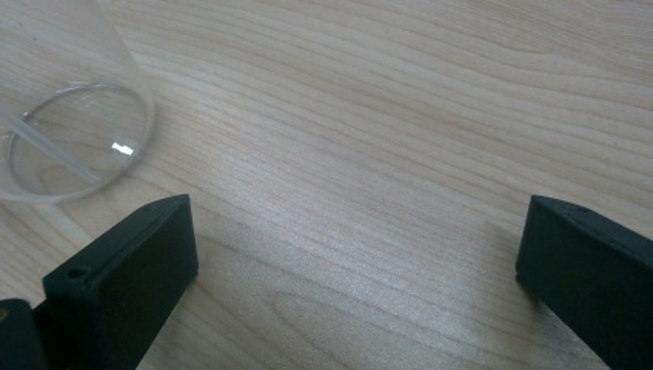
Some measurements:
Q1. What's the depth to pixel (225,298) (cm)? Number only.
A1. 9.2

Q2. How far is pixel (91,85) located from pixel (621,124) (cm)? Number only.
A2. 19.3

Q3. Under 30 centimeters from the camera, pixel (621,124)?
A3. Yes.

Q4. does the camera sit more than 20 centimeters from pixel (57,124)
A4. No.

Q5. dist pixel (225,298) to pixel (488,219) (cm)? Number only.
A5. 8.0

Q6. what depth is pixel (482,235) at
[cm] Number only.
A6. 9.9

